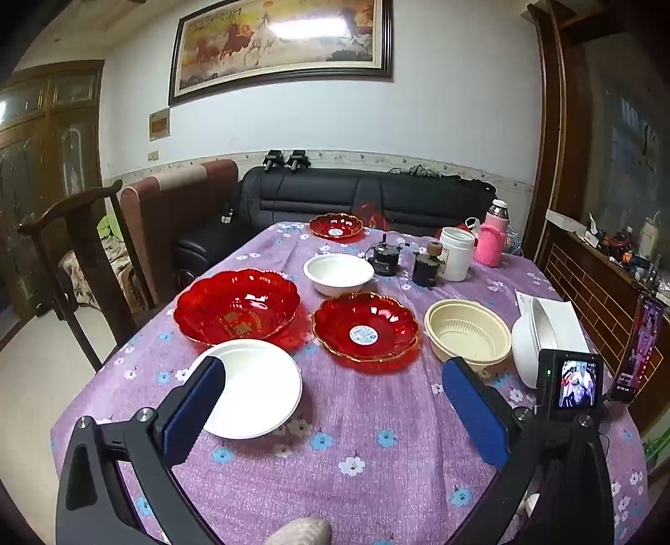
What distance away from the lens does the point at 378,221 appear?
1.007 m

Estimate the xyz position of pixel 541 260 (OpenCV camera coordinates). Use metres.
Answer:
(1.311, -0.137, 1.240)

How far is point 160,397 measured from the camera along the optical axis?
9.85 inches

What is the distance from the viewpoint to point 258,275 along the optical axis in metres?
0.452

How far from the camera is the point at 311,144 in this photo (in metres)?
1.647

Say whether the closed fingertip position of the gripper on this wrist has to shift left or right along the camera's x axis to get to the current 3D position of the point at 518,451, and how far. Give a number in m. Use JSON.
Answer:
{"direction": "right", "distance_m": 0.053}

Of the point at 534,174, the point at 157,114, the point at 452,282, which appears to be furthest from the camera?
the point at 157,114

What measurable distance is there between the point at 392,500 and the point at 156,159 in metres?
2.836

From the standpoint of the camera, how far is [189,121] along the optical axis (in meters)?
1.652

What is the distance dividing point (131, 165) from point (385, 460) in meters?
3.170

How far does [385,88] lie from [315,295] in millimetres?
1652

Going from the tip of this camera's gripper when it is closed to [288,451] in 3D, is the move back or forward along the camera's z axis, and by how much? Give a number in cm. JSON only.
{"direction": "forward", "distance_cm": 9.2}

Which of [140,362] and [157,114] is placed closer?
[140,362]

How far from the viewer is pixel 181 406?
0.231 ft

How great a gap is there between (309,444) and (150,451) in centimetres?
22.5

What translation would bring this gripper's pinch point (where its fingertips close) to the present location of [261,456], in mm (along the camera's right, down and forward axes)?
(-74, 144, 83)

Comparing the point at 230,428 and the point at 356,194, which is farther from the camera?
the point at 356,194

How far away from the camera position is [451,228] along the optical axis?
0.560 metres

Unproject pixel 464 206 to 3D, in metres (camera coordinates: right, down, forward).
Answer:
(0.828, -0.481, 1.440)

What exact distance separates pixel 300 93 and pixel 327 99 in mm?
205

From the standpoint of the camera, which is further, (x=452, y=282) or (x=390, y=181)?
(x=390, y=181)

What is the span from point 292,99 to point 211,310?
174.5 cm

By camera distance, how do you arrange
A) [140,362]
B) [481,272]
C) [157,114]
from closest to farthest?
[140,362]
[481,272]
[157,114]

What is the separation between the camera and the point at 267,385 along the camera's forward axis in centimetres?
27.3

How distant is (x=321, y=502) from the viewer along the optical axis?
0.174 meters

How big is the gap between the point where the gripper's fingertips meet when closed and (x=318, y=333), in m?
0.242

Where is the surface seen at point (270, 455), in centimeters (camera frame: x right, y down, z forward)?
(-6.5, 17.8, 21.6)
